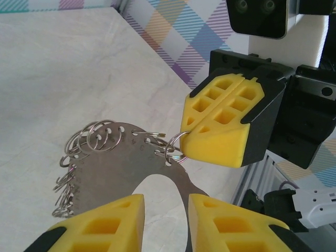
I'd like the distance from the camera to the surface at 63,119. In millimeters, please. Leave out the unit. 413
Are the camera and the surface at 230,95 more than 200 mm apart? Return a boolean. False
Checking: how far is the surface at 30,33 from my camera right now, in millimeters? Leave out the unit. 482
